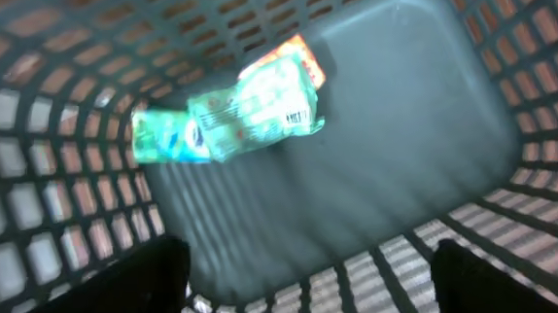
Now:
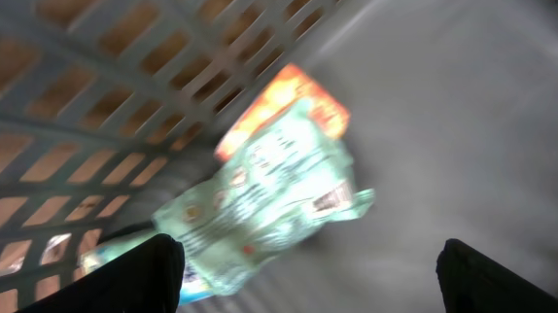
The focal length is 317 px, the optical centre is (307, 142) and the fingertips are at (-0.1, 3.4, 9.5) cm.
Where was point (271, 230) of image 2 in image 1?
[257, 126]
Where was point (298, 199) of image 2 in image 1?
[278, 112]
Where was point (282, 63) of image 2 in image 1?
[294, 33]
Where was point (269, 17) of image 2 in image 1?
[297, 1]
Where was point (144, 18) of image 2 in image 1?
out of view
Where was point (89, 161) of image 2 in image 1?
[165, 55]
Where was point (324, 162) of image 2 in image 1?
[299, 93]
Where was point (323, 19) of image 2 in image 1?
[331, 13]
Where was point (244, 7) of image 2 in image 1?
out of view
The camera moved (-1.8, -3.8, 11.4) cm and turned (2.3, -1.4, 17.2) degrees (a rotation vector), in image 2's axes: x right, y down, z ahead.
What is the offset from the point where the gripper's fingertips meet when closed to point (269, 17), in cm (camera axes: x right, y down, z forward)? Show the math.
Same point in image 1: (297, 1)
Lens distortion: small
Without the rotation = (297, 1) rotated by (-2.3, 1.4, -17.2) degrees = (266, 24)
Parallax in y = 24 − 17 = 7 px, too small to triangulate
Depth by eye ≈ 17.1 cm
Right of the camera = (x − centre x) × depth ÷ focal length = (269 − 307) × 17.1 ÷ 317 = -2.0 cm
Down from the camera = (y − centre y) × depth ÷ focal length = (17 − 142) × 17.1 ÷ 317 = -6.7 cm
From the fingertips = (right, down, depth) − fingertips = (-2.0, -6.7, 17.1) − (-0.1, 3.4, 9.5) = (-1.9, -10.1, 7.6) cm
Between the fingers? no
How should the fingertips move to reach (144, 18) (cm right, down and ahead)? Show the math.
Same point in image 1: out of view, so can't triangulate
Depth by eye ≈ 11.7 cm
Right of the camera = (x − centre x) × depth ÷ focal length = (144 − 307) × 11.7 ÷ 317 = -6.0 cm
Down from the camera = (y − centre y) × depth ÷ focal length = (18 − 142) × 11.7 ÷ 317 = -4.6 cm
From the fingertips = (right, down, depth) − fingertips = (-6.0, -4.6, 11.7) − (-0.1, 3.4, 9.5) = (-5.9, -8.0, 2.2) cm
Between the fingers? no
